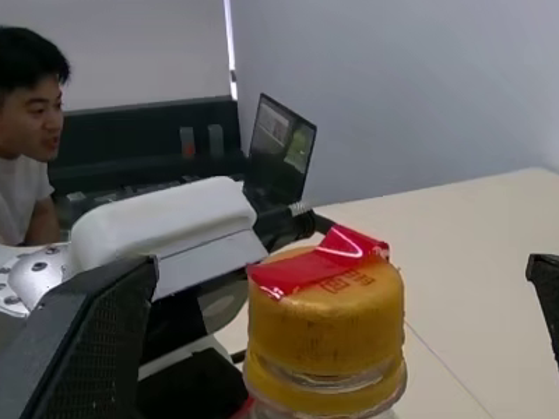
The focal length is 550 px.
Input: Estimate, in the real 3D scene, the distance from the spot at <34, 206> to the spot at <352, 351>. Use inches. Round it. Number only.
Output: 45
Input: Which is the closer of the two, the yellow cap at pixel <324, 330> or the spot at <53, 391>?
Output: spot at <53, 391>
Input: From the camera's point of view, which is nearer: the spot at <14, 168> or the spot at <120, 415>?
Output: spot at <120, 415>
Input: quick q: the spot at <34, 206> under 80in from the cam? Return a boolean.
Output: True
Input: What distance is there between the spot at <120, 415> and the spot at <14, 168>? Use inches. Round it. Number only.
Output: 42
